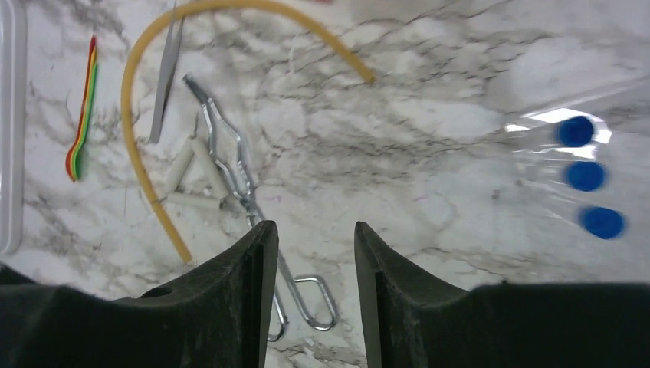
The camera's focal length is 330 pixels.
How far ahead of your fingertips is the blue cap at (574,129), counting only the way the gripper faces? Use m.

0.025 meters

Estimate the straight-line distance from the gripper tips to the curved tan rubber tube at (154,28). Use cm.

25.9 centimeters

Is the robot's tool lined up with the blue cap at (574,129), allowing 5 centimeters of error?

no

